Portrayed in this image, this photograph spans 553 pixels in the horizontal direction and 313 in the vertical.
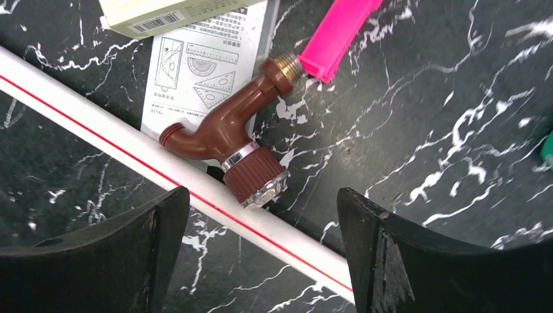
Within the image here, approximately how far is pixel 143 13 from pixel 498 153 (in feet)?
0.846

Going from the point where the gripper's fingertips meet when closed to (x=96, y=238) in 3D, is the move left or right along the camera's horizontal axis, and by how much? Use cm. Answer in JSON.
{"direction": "left", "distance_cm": 4.3}

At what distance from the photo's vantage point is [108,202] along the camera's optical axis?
0.223 metres

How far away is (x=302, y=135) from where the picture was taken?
21.0 cm

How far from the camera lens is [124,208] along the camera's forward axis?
22.4 centimetres

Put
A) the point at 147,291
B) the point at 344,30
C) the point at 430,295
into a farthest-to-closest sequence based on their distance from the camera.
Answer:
the point at 344,30 > the point at 147,291 > the point at 430,295

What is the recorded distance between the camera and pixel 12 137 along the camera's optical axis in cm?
21.5

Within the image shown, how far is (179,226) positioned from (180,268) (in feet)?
0.395

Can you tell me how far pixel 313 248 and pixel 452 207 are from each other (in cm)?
11.4

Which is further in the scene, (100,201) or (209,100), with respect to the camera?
(100,201)

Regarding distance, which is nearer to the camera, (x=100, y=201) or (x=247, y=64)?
(x=247, y=64)

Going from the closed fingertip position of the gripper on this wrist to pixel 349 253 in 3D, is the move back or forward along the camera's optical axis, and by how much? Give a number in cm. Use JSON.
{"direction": "back", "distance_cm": 2.4}

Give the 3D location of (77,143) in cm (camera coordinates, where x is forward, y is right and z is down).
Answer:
(21.5, -15.4, -1.2)

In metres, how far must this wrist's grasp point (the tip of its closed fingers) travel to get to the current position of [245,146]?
0.043

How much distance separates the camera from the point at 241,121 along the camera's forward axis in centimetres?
18.8

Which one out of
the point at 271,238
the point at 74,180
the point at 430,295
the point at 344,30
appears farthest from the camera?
the point at 74,180

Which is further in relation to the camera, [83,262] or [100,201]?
[100,201]

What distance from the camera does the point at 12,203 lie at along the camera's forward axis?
22.5cm

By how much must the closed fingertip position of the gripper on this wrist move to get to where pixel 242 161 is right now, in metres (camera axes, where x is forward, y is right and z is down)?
(0.026, -0.014, -0.016)

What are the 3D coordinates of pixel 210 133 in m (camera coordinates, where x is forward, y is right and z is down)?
(0.186, -0.043, -0.017)

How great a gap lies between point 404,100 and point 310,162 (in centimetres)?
8.2

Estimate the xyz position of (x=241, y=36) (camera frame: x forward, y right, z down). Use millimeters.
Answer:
(193, -24, -84)

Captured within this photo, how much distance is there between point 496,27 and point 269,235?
21.4 cm

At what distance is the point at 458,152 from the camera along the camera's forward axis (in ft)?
0.688

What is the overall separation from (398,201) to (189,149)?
16.0 centimetres

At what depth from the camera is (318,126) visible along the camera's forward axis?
20.9 cm

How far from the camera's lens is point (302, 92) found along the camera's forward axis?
205 millimetres
